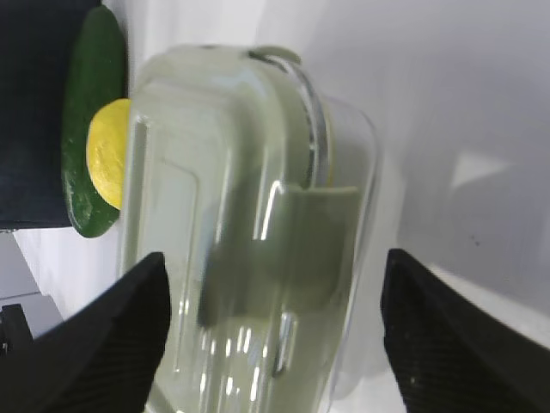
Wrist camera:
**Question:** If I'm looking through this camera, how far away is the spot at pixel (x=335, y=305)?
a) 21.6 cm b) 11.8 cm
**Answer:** b

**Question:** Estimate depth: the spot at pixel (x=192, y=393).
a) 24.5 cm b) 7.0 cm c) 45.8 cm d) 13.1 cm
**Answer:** d

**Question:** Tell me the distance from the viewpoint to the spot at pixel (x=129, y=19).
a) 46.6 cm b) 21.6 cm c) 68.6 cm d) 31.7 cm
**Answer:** d

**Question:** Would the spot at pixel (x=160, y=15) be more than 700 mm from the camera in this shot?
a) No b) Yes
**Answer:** a

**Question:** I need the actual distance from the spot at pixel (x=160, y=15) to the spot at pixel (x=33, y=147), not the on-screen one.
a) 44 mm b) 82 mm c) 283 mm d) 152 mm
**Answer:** d

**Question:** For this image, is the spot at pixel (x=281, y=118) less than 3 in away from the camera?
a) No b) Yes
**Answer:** a

